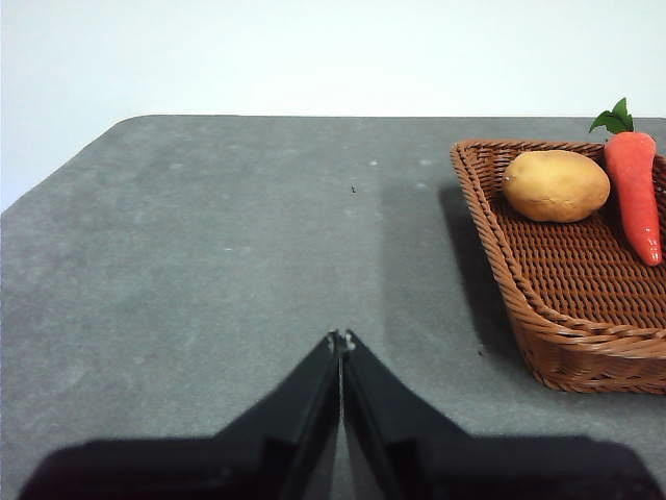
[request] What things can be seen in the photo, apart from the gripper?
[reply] Wicker basket, yellow-orange potato-like item, red-orange carrot-like item, gray table
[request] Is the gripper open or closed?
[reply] The gripper looks closed, with its fingertips together.
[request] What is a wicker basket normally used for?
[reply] Holding or carrying items
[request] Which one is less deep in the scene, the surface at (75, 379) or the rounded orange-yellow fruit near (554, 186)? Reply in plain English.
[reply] the surface at (75, 379)
